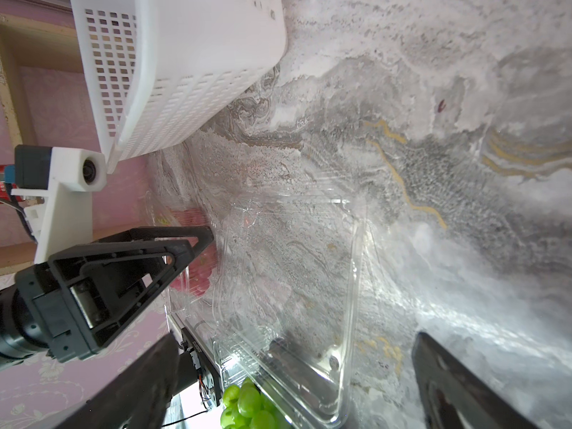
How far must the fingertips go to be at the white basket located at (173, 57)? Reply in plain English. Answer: The Euclidean distance from the gripper fingertips to the white basket is 14.5 cm.
